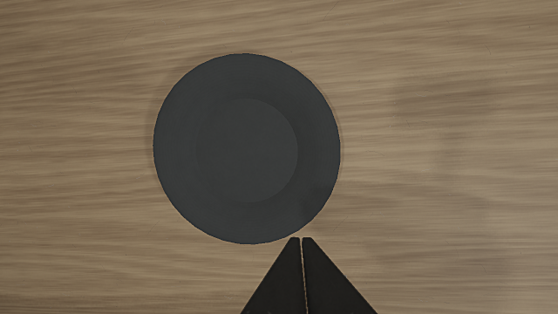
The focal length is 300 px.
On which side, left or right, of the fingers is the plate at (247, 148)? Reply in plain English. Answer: I'd say left.
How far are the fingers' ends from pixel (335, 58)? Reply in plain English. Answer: I'd put it at 7.1 in.
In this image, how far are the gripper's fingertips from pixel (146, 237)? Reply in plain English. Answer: 9.2 in from the fingertips.
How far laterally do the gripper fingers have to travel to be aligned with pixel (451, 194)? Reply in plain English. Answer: About 5.6 in right, I think.
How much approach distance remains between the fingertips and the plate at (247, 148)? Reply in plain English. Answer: 5.9 in or so.
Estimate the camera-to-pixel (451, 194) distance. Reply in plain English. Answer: Depth: 10.4 in.
